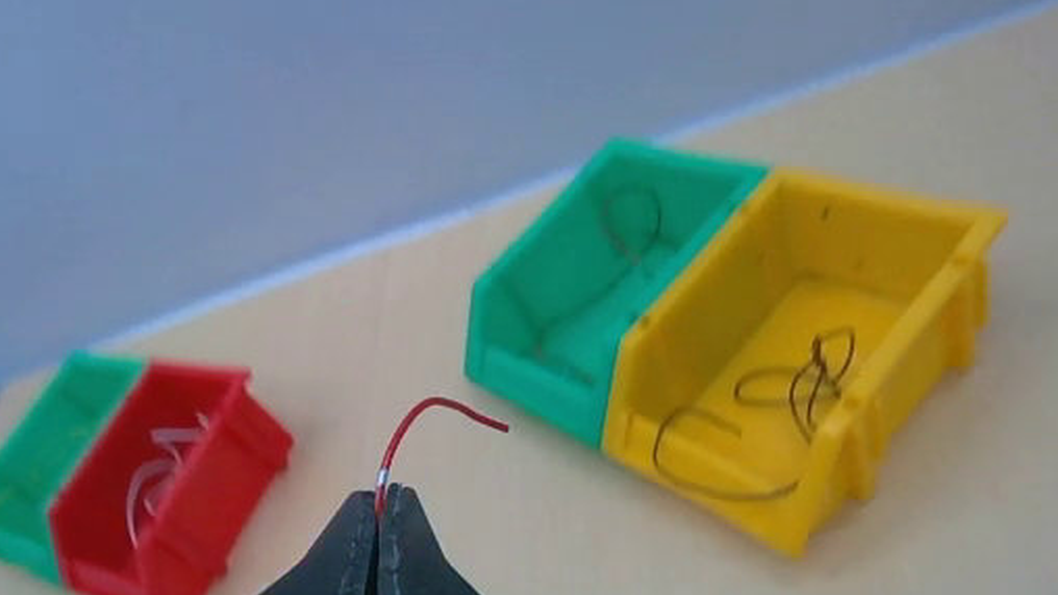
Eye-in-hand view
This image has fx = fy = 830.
Would pulling the red plastic bin at (196, 456) to the right bring it closer to the centre of the photo?
Answer:
yes
Ignoring the half of the frame that the red plastic bin at (196, 456) is in, which half remains to look at, right or left?
Answer:
right
